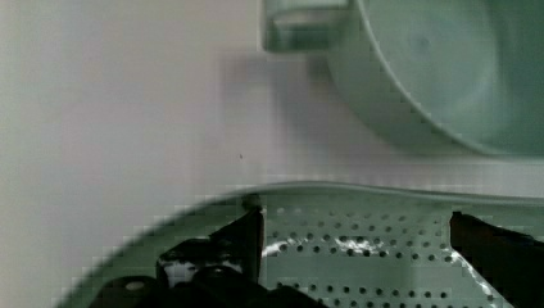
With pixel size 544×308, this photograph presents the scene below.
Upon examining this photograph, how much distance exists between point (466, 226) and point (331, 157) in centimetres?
7.3

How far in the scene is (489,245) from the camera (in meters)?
0.141

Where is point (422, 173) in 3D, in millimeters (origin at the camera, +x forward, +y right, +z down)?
(210, 77, 13)

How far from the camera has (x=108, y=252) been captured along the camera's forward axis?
0.646 ft

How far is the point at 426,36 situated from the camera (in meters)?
0.221

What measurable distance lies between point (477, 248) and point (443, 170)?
70mm

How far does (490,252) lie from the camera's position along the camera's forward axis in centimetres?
14.0

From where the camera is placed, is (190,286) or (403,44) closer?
(190,286)

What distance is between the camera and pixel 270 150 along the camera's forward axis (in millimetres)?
202

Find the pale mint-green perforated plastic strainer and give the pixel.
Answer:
(358,256)

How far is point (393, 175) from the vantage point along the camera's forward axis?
0.686 feet

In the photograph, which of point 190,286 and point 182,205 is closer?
point 190,286

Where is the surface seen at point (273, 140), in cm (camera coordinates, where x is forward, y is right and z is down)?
(20.2, -0.2, -0.5)

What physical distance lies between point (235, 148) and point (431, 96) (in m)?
0.111

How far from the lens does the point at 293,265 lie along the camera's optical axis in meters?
0.191

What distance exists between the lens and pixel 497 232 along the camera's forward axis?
138mm

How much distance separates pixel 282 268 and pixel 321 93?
90mm
